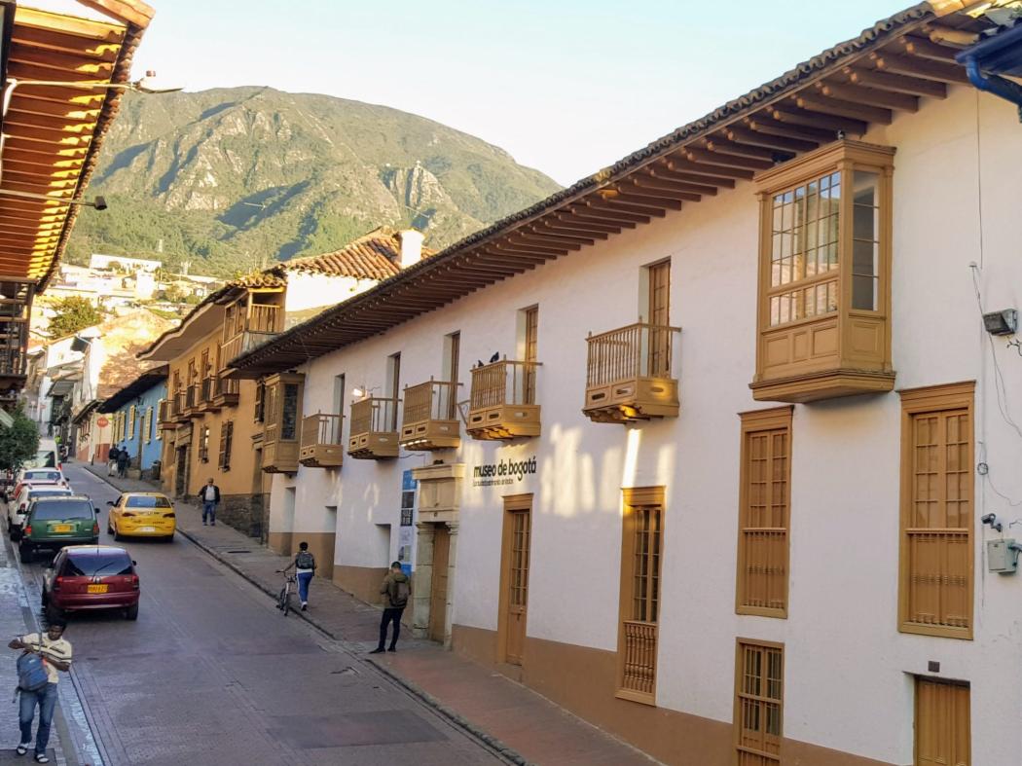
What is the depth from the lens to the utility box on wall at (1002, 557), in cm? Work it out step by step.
Edge pixels: (1004, 538), (1004, 575)
Actual size across the view ≈ 31.9 cm
Size in pixels = 575 − 538 = 37 px
Focal length ≈ 1230 px
Distance = focal length × actual size / size in pixels = 1230 × 31.9 / 37 = 1060.5 cm
